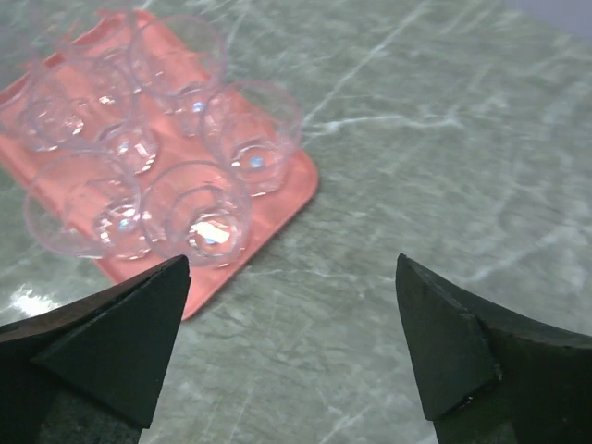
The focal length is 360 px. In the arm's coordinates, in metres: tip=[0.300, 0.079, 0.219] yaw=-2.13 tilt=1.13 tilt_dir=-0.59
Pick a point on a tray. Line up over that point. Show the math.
Tray: at (274, 208)
Spot straight below the gripper: (286, 294)
Offset right in the picture ~ -0.015 m
Offset up in the picture ~ 0.086 m
Picture right, in the arm's axes = (cos(yaw), sin(yaw)) = (cos(-2.13), sin(-2.13)) = (-0.531, -0.848)
Picture up, in the arm's axes = (-sin(yaw), cos(yaw)) = (0.848, -0.531)
Move = offset right * picture right + offset up * picture up = -0.015 * (-0.531, -0.848) + 0.086 * (0.848, -0.531) = (0.081, -0.033) m
Target = tip + move = (0.300, 0.079) + (0.081, -0.033) = (0.381, 0.046) m
Length of the move = sqrt(0.081**2 + (-0.033)**2) = 0.087 m
Lined up before the move (within 0.02 m)? 0.087 >= 0.02, so no
